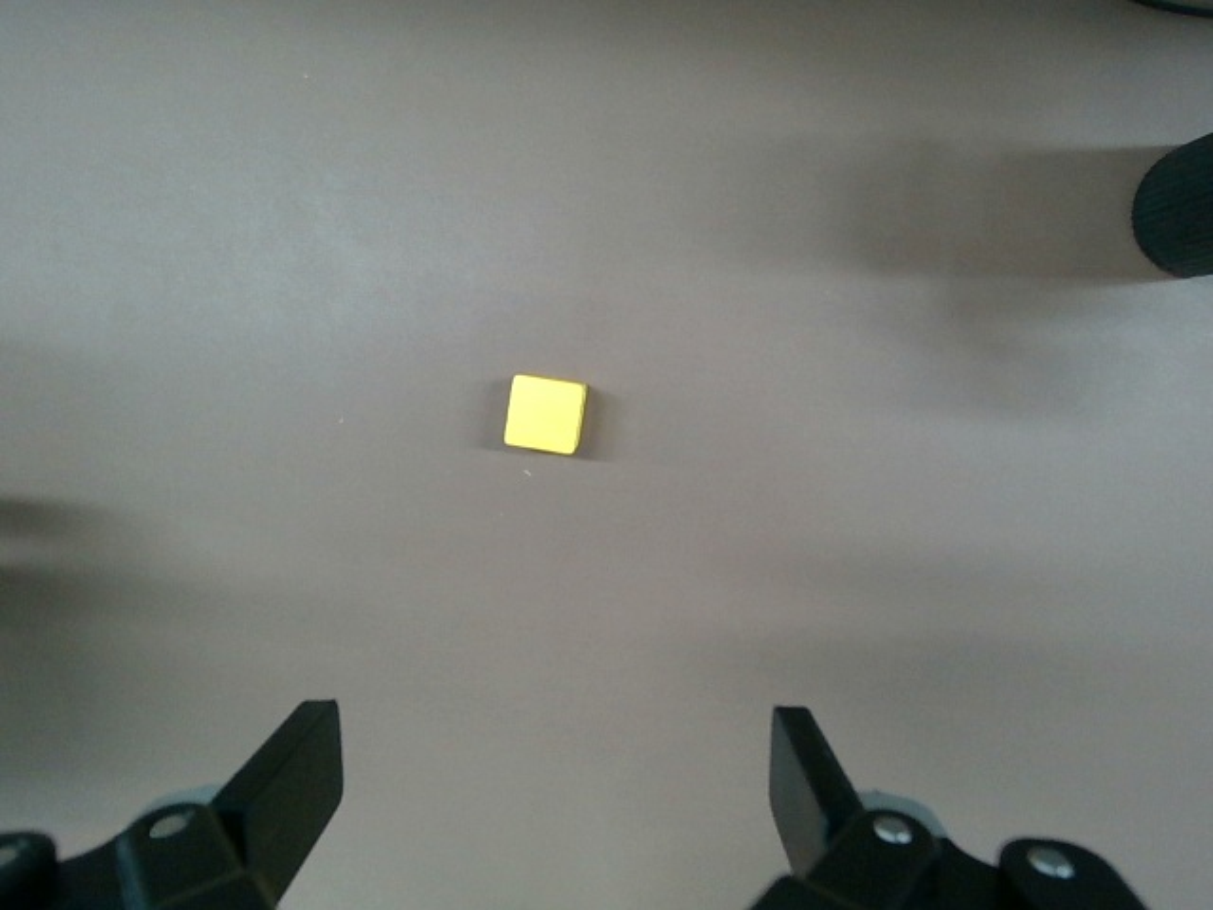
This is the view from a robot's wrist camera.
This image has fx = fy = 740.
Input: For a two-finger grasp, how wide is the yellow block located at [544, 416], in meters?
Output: 0.053 m
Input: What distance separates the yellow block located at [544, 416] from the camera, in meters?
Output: 0.514 m
